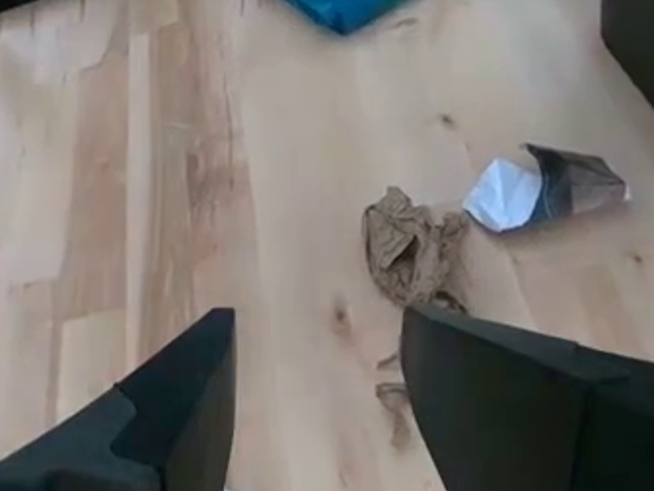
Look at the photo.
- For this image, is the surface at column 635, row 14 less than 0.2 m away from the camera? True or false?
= false
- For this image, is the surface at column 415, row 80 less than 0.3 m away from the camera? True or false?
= false
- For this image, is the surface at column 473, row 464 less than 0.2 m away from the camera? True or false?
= true
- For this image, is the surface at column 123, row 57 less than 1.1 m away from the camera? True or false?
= true
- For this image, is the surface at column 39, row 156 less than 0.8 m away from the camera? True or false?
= true
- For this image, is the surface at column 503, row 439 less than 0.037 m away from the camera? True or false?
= false
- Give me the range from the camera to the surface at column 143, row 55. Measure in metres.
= 0.497
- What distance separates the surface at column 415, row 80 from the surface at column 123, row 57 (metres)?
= 0.242
